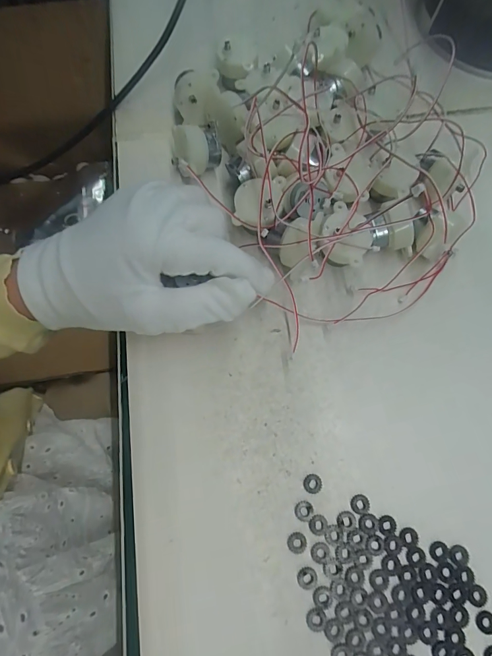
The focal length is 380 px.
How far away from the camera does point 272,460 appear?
0.744ft

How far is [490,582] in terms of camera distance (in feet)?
0.70

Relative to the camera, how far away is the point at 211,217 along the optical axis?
0.22 m

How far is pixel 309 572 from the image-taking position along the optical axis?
0.21m

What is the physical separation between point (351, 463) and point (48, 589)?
0.696 feet

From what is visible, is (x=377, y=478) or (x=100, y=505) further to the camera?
(x=100, y=505)

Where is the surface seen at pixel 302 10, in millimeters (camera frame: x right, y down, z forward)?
(52, -290, 351)

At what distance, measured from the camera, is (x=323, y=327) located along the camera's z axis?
0.25m

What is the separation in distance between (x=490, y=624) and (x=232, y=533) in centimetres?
14.6

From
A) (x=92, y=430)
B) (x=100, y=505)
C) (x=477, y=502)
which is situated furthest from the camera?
(x=92, y=430)

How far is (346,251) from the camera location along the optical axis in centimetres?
24.1

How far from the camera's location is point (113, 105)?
29.1 centimetres

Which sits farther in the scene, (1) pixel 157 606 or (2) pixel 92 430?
(2) pixel 92 430

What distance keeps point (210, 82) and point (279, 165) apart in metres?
0.08

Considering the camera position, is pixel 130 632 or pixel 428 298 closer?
pixel 130 632

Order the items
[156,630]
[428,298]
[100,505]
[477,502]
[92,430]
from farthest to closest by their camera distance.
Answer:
[92,430] > [100,505] > [428,298] > [477,502] > [156,630]

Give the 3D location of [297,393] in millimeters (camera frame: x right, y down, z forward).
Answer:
(32, 41, 240)

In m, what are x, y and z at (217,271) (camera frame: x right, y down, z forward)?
(-0.016, -0.032, 0.215)

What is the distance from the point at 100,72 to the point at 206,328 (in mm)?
473

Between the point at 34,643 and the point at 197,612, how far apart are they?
0.358 ft

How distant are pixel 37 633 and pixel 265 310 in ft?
0.79

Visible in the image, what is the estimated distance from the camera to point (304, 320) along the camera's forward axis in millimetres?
253

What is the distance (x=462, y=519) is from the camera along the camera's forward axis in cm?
22.1
